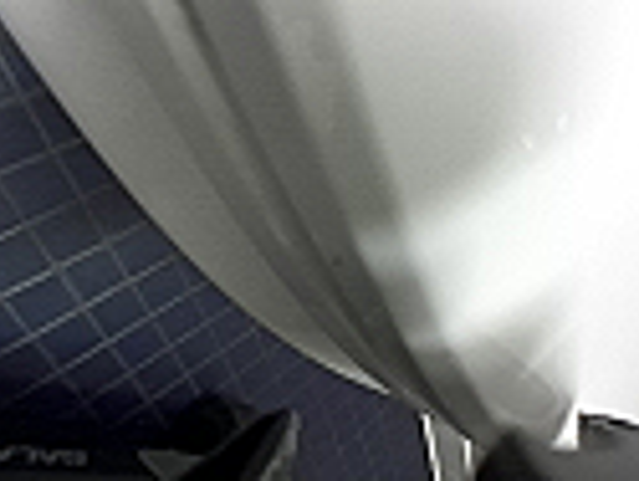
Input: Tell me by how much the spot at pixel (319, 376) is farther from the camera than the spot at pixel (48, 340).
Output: 10.4 in
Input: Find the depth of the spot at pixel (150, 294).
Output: 21.6 in
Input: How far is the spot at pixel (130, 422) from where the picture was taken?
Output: 22.5 in
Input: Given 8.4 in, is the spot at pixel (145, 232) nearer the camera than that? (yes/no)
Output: no
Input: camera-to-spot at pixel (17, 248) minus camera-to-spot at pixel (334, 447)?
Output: -14.9 in
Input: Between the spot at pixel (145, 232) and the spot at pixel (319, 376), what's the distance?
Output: 15.0 in
